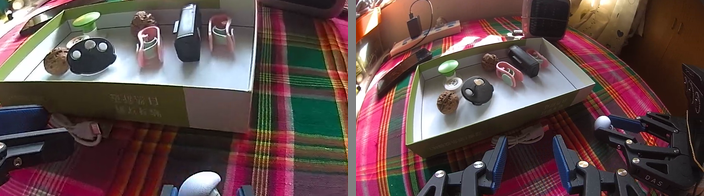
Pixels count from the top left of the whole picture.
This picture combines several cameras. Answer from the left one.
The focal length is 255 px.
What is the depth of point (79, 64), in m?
0.201
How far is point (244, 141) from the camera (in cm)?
15.7
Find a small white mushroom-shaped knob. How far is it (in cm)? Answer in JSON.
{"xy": [198, 191], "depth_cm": 10.9}
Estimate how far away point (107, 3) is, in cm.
25.0
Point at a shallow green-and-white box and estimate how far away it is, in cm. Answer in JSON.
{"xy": [141, 104], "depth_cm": 15.5}
